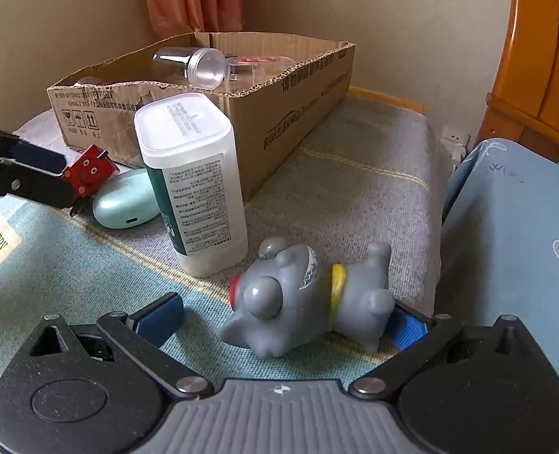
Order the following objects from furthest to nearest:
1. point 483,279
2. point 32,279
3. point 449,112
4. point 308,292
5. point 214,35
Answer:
point 449,112 → point 214,35 → point 483,279 → point 32,279 → point 308,292

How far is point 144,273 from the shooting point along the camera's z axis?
0.17 meters

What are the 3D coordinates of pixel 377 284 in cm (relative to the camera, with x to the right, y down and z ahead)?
(3.8, 2.2, 11.0)

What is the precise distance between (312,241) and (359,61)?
811 mm

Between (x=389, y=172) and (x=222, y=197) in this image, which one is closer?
(x=222, y=197)

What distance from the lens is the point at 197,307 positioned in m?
0.15

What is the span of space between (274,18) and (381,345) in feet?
3.26

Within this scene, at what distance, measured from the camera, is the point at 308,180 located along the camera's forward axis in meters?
0.23

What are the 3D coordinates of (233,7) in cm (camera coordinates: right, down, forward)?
(-12.5, -59.0, 64.6)

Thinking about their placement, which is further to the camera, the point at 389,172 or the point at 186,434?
the point at 389,172

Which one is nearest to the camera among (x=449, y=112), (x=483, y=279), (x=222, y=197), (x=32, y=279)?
(x=222, y=197)

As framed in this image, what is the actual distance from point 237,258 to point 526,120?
2.234ft

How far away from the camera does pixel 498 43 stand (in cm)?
52.2

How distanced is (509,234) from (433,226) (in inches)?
9.51

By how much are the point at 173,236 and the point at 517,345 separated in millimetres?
152

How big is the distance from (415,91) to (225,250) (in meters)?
0.84

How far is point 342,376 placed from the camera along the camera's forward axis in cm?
12.7

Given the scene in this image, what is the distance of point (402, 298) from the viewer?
0.15 meters

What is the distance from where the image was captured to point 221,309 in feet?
0.50

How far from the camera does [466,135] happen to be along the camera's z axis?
751 millimetres

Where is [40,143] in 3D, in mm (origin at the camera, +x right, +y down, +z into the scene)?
(-311, -108, 288)

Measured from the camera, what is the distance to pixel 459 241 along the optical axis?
450 mm

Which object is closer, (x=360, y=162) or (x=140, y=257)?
(x=140, y=257)
